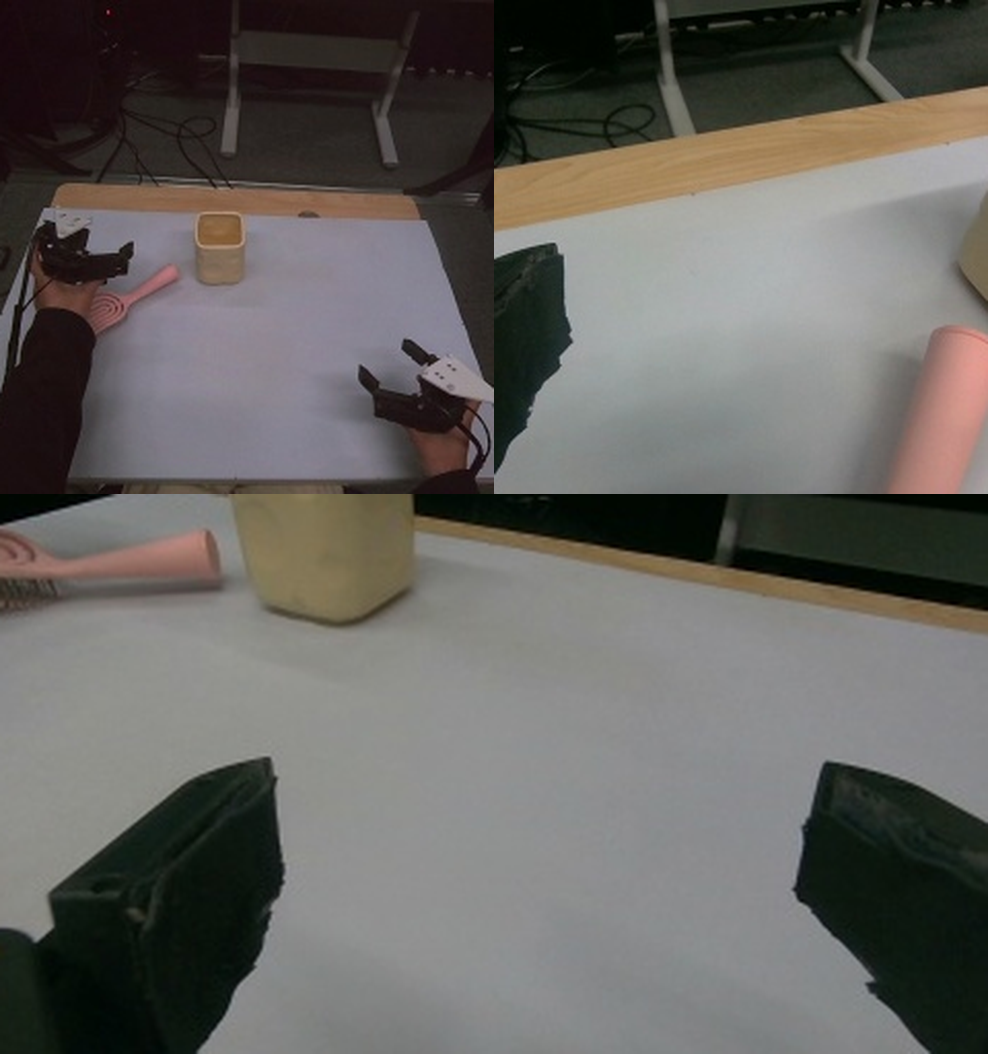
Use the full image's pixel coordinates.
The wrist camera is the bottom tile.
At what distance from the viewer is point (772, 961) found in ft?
0.607

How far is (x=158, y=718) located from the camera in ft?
0.919

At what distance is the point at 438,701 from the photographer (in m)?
0.294

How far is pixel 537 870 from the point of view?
212 millimetres

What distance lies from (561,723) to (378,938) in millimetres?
133

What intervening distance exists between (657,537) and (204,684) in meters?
1.605

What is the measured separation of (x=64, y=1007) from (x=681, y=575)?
18.99 inches

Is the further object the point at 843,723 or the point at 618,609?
the point at 618,609

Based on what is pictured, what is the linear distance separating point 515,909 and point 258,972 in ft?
0.259

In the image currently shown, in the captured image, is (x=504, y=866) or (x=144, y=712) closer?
(x=504, y=866)

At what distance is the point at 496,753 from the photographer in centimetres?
26.2

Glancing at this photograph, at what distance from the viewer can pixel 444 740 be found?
0.880 ft

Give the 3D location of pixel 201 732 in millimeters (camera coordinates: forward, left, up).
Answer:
(271, 130, 18)

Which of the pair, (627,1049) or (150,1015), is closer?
(150,1015)

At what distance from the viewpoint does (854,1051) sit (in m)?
0.164

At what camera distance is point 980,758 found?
0.264 m

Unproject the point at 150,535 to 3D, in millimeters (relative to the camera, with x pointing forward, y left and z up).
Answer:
(486, 279, 193)
